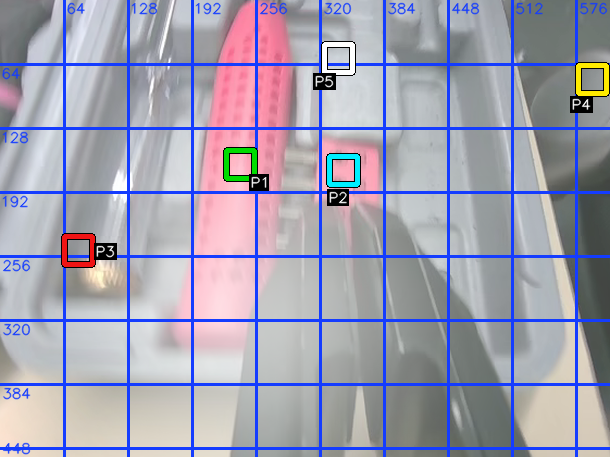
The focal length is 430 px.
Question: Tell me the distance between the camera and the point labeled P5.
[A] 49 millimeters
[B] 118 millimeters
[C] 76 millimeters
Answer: B

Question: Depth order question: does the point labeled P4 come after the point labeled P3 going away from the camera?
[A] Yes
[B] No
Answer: A

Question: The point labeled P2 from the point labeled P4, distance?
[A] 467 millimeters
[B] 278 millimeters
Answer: B

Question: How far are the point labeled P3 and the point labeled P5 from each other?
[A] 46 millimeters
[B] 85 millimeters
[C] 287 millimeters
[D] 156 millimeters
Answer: B

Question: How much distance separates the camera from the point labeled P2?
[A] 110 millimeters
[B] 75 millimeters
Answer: A

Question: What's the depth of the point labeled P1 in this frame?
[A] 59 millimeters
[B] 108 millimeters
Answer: B

